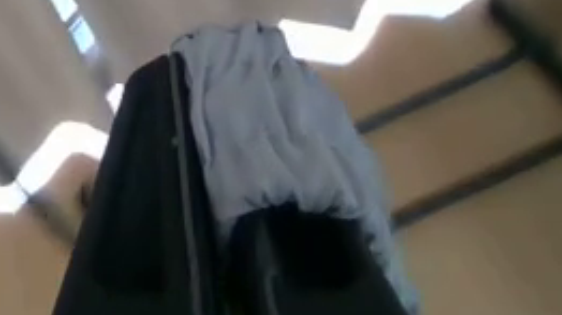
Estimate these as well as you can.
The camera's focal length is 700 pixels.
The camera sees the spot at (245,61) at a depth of 10.2cm.
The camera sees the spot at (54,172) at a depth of 117.1cm.
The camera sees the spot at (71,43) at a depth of 95.6cm.
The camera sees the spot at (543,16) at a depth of 117.0cm.
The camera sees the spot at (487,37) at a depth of 118.0cm.
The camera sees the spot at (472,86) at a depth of 113.9cm.
